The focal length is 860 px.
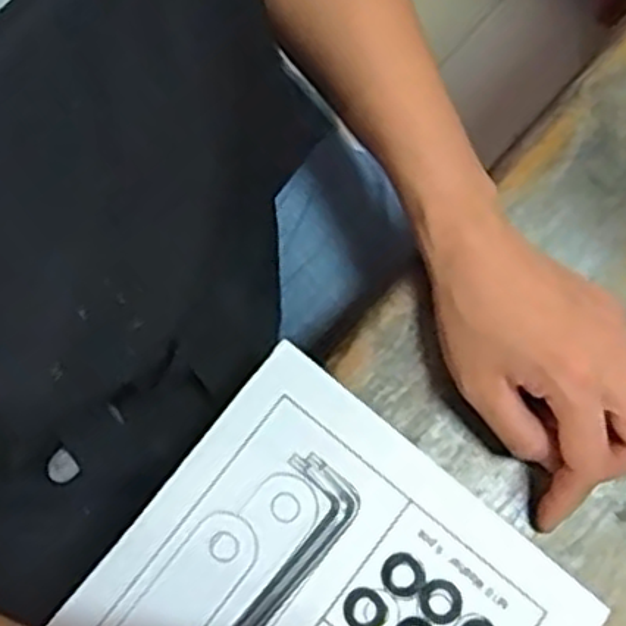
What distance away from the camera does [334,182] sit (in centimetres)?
52.3

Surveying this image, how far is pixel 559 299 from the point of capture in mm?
388

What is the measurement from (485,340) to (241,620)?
17.0 centimetres

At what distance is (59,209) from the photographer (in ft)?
0.871

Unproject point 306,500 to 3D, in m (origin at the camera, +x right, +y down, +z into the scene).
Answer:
(-0.004, 0.087, 0.419)

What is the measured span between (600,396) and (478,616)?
11.8 centimetres

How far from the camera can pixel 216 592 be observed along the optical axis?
16.21 inches

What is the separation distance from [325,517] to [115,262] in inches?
6.90

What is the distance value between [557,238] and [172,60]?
0.255 m

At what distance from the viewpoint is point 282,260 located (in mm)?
511

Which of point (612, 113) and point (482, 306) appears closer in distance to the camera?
point (482, 306)

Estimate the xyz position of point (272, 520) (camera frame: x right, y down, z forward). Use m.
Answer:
(-0.019, 0.097, 0.418)

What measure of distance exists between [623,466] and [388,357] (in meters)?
0.117

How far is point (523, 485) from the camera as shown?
1.417ft

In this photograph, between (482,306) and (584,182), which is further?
(584,182)

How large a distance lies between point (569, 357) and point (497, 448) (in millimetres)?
79

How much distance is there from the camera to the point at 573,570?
16.60 inches

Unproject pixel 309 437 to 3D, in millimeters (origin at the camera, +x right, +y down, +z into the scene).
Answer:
(-2, 59, 424)

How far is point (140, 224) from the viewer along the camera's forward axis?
307 millimetres

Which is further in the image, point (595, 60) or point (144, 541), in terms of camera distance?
point (595, 60)

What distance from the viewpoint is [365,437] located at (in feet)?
1.393
